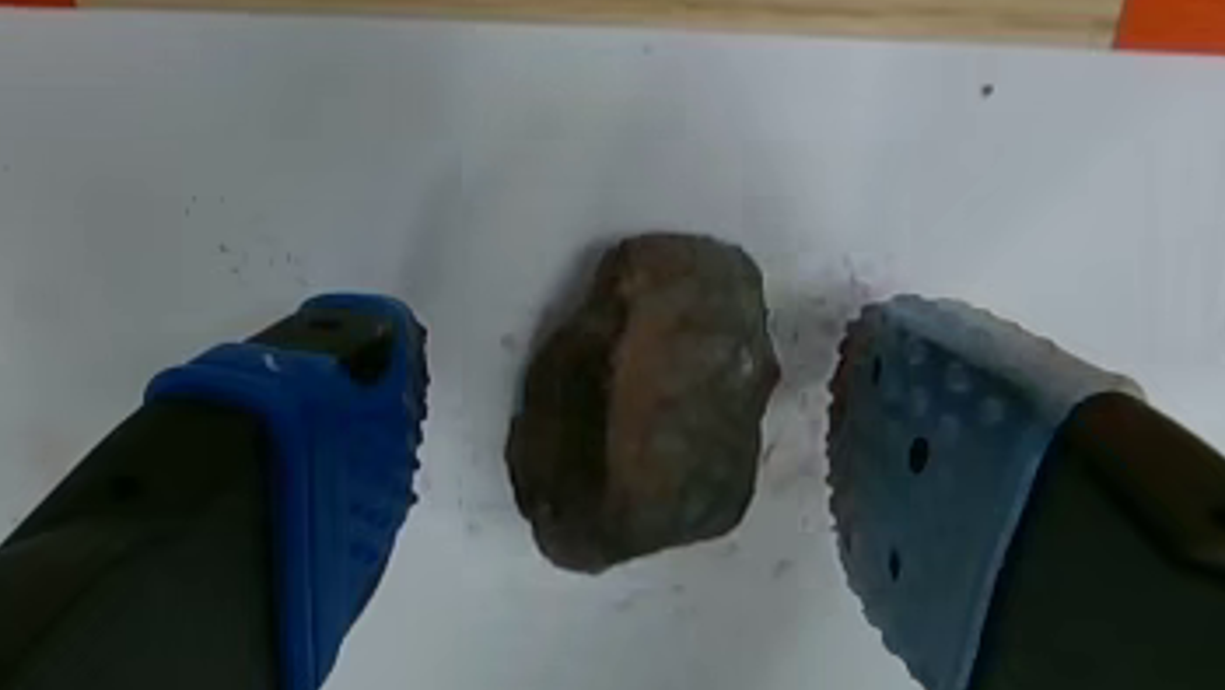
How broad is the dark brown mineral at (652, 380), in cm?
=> Something like 2.0 cm.
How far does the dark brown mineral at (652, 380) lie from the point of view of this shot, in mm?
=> Around 112 mm.
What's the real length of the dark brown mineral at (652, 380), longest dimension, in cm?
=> Looks like 3.0 cm.
